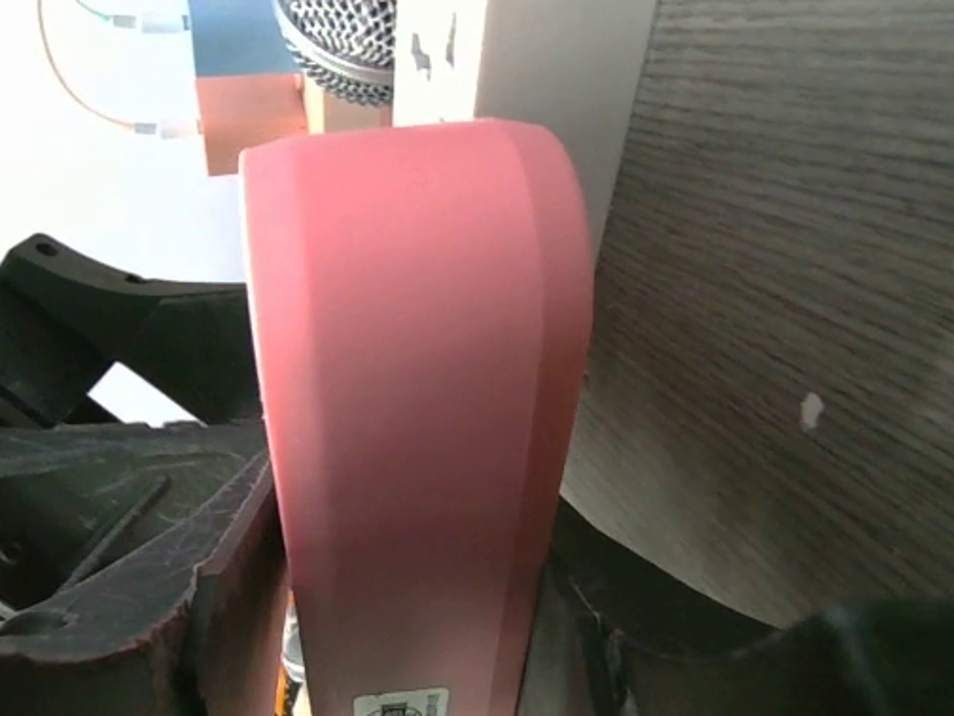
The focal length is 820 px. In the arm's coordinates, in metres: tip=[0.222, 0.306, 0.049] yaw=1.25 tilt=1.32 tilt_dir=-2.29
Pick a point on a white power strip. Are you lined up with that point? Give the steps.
White power strip: pixel (527, 0)
Going straight down, the gripper lands at: (635, 436)
Error right in the image ≈ -0.010 m
Error up in the image ≈ 0.078 m
Image right, in the arm's axes = (cos(yaw), sin(yaw)) = (cos(1.25), sin(1.25)) = (0.315, 0.949)
Image up, in the arm's axes = (-sin(yaw), cos(yaw)) = (-0.949, 0.315)
Move = error right * image right + error up * image up = -0.010 * (0.315, 0.949) + 0.078 * (-0.949, 0.315) = (-0.077, 0.015) m
Goal = tip + move = (0.222, 0.306) + (-0.077, 0.015) = (0.145, 0.321) m
Length of the move = sqrt((-0.077)^2 + 0.015^2) = 0.078 m
Lined up (within 0.02 m)? 0.078 >= 0.02, so no
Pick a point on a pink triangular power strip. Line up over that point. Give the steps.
Pink triangular power strip: pixel (415, 226)
Going straight down, the gripper lands at: (635, 436)
Error right in the image ≈ 0.054 m (measured in the arm's xy plane; from this camera angle, the point appears left of the landing spot)
Error up in the image ≈ 0.064 m
Image right, in the arm's axes = (cos(yaw), sin(yaw)) = (cos(1.25), sin(1.25)) = (0.315, 0.949)
Image up, in the arm's axes = (-sin(yaw), cos(yaw)) = (-0.949, 0.315)
Move = error right * image right + error up * image up = 0.054 * (0.315, 0.949) + 0.064 * (-0.949, 0.315) = (-0.044, 0.071) m
Goal = tip + move = (0.222, 0.306) + (-0.044, 0.071) = (0.178, 0.377) m
Length of the move = sqrt((-0.044)^2 + 0.071^2) = 0.084 m
Already lined up (within 0.02 m)? 0.084 >= 0.02, so no
